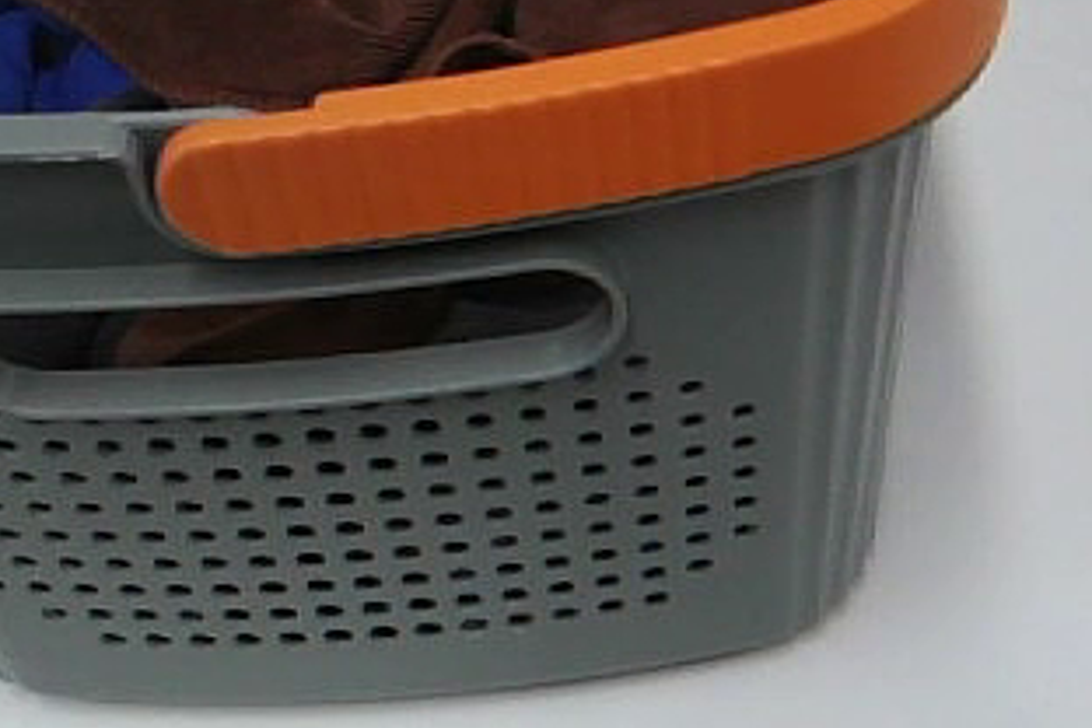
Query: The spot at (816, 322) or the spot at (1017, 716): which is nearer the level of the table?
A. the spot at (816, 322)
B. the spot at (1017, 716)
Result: B. the spot at (1017, 716)
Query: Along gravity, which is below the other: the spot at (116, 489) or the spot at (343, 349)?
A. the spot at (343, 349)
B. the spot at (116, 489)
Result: B. the spot at (116, 489)
